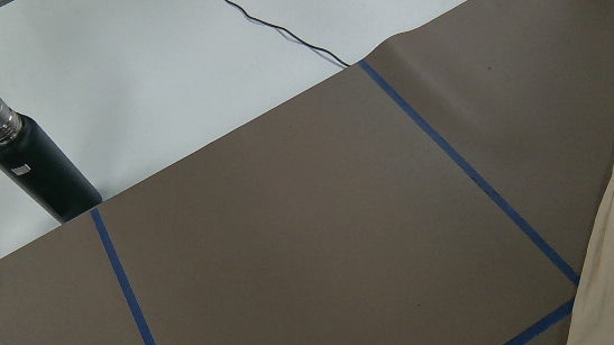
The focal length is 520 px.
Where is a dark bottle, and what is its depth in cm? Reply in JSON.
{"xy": [14, 142], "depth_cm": 61.6}
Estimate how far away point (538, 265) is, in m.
0.53
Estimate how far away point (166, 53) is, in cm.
93.1
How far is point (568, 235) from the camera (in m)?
0.54
